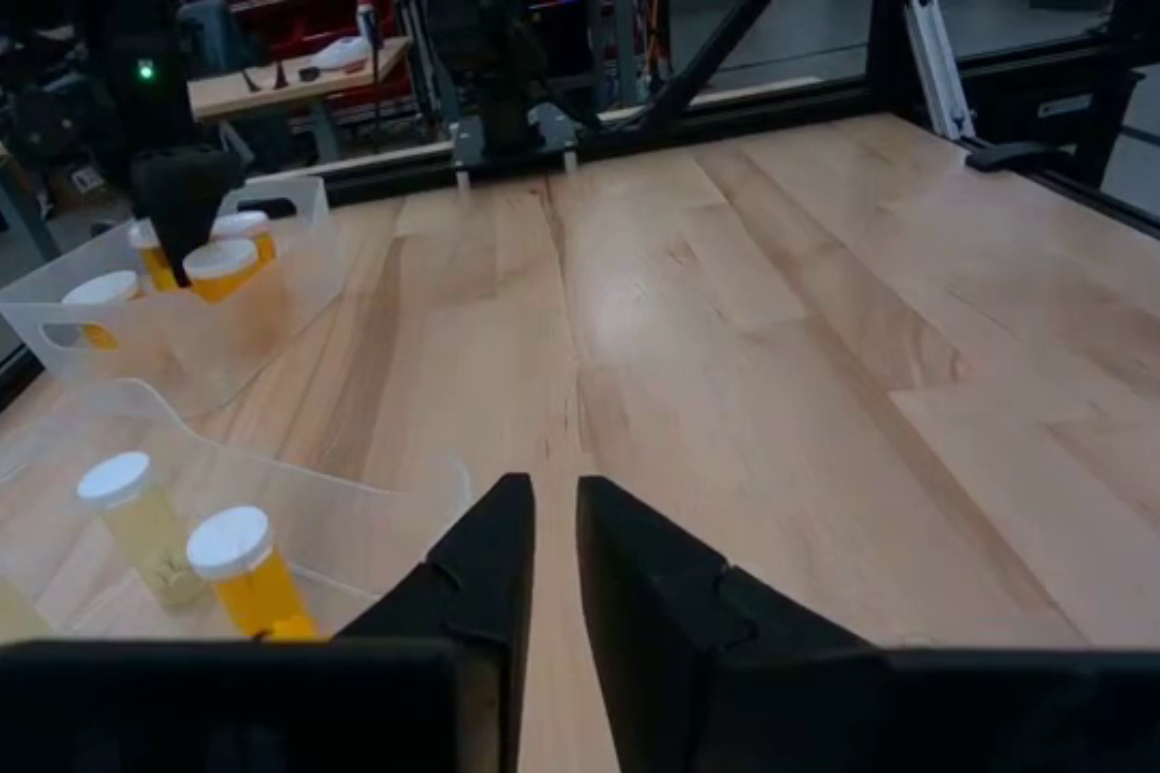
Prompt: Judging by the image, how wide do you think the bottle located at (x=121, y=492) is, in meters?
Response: about 0.024 m

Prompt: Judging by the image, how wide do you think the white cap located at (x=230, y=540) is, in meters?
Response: about 0.026 m

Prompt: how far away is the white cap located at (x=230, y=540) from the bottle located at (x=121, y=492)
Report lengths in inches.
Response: about 2.7 in

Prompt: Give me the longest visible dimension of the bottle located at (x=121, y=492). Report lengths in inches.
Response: about 2.7 in

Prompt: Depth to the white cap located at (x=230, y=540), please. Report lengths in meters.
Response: about 0.220 m

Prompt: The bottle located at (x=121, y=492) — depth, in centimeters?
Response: about 25.7 cm

